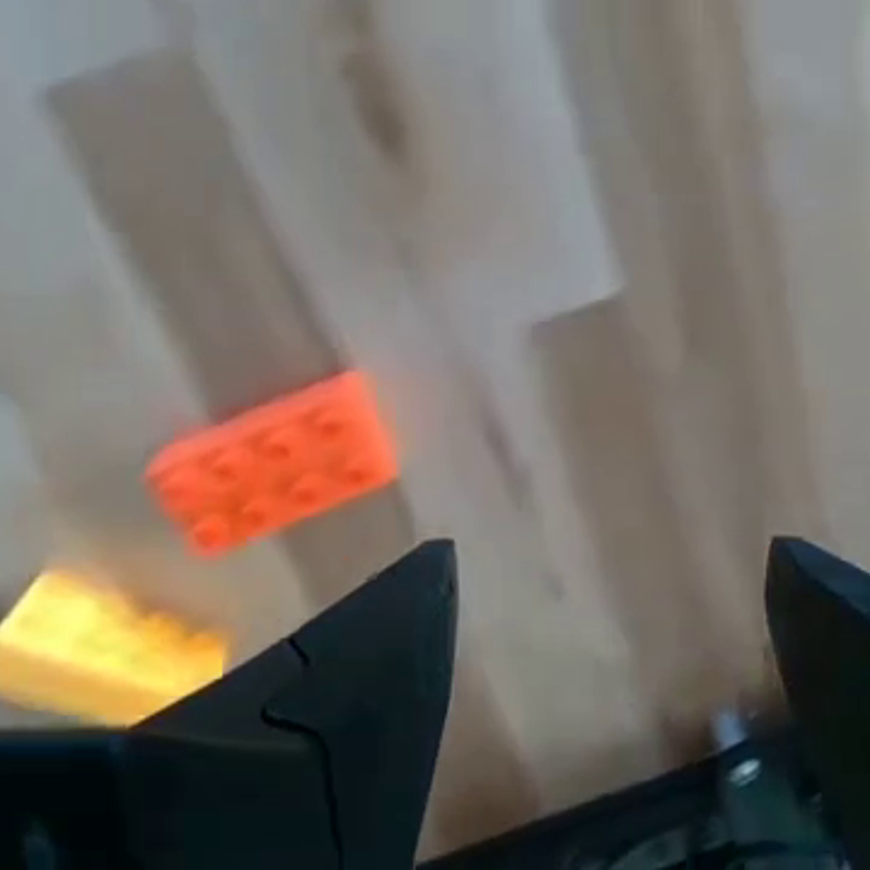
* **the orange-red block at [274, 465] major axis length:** 6.8 cm
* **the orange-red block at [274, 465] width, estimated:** 3.5 cm
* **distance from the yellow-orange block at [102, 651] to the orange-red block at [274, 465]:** 8.5 cm
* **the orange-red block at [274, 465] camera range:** 22.3 cm
